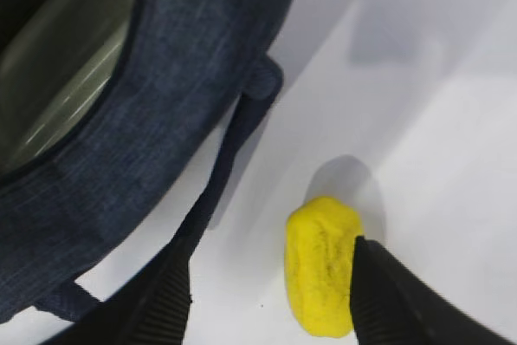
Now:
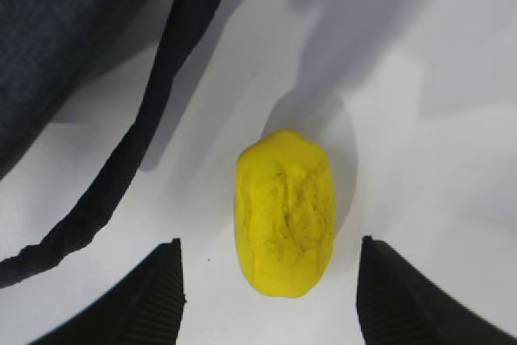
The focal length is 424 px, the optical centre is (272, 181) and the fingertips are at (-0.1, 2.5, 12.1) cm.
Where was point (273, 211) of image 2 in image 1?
[317, 263]
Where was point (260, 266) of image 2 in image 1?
[308, 309]
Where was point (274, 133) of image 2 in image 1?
[316, 199]
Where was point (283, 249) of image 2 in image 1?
[327, 295]
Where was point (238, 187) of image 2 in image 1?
[288, 244]
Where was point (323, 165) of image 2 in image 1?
[357, 225]
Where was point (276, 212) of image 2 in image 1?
[320, 264]
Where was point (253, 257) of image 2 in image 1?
[302, 302]
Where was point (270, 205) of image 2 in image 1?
[315, 258]
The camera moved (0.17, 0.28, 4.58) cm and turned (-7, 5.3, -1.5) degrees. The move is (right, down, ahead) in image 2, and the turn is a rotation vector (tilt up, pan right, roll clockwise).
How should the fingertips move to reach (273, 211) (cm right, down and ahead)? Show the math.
Match in image 1: (317, 263)
Lens distortion: small
With the camera's turn undone = (317, 263) rotated by (7, -5.3, 1.5) degrees = (276, 211)
Shift in x = 276 - 273 = 3 px, too small to triangulate
Depth by eye ≈ 17.1 cm
Right of the camera = (x - centre x) * depth / focal length = (273 - 272) * 17.1 / 424 = 0.0 cm
Down from the camera = (y - centre y) * depth / focal length = (211 - 181) * 17.1 / 424 = 1.2 cm
From the fingertips = (right, down, depth) - fingertips = (0.0, 1.2, 17.1) - (-0.1, 2.5, 12.1) = (0.1, -1.3, 5.0) cm
Is that point where the fingertips would close? no
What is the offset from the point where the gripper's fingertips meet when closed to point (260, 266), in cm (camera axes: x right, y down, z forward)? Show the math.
Match in image 1: (308, 309)
Lens distortion: small
With the camera's turn undone = (308, 309) rotated by (7, -5.3, 1.5) degrees = (266, 254)
Shift in y = 254 - 266 = -12 px
Pixels from centre = 254 - 181 = 73 px
Depth = (focal length * move down - pixels from centre * move ahead) / shift = (424 * 0.28 - 73 * 4.58) / (-12) = (118.72 - 334.34) / (-12) = -215.62 / (-12) = 18.0 cm
Right of the camera = (x - centre x) * depth / focal length = (260 - 272) * 18.0 / 424 = -0.5 cm
Down from the camera = (y - centre y) * depth / focal length = (266 - 181) * 18.0 / 424 = 3.6 cm
From the fingertips = (right, down, depth) - fingertips = (-0.5, 3.6, 18.0) - (-0.1, 2.5, 12.1) = (-0.4, 1.1, 5.9) cm
Is that point where the fingertips would close? no
